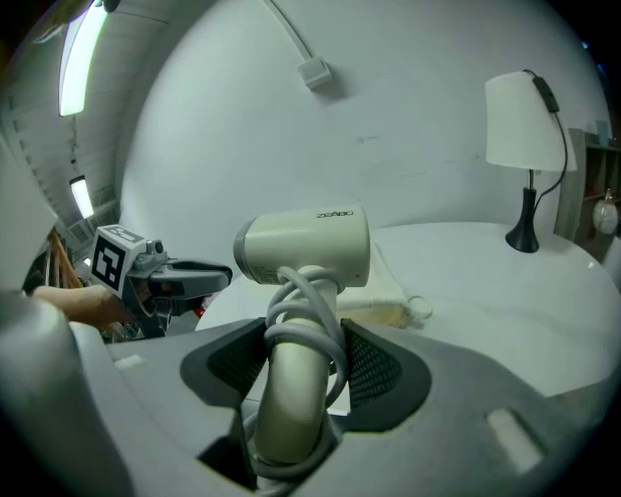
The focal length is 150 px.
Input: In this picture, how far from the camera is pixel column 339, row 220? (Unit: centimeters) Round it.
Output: 11 centimeters
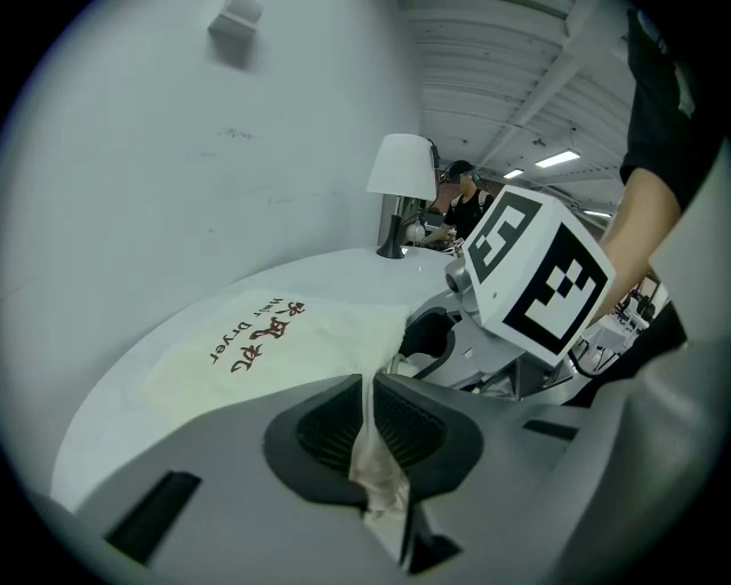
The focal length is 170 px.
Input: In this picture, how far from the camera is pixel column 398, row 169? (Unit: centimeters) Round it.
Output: 38 centimeters
